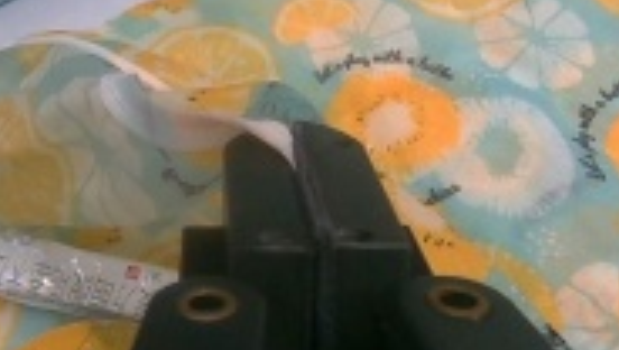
**Question:** Find the real distance, not the image one, between the fruit-print bag at (587,109) and the spot at (573,331). Reply in plain English.
**Answer:** 8.4 centimetres

**Question:** From where this photo was taken, how far away is the fruit-print bag at (587,109)? Reply in plain English.
**Answer:** It's roughly 26.6 centimetres from the lens.

**Question:** How far is the spot at (391,291) from where the picture was taken? Reply in plain English.
**Answer:** Close to 7.8 centimetres.

**Question:** whats closer to the camera the spot at (368,42) or the spot at (496,331)
Reply in plain English.
**Answer:** The spot at (496,331) sits closer.

**Question:** Distance of the spot at (597,156) from the lens? Reply in plain English.
**Answer:** 25.4 centimetres or so.

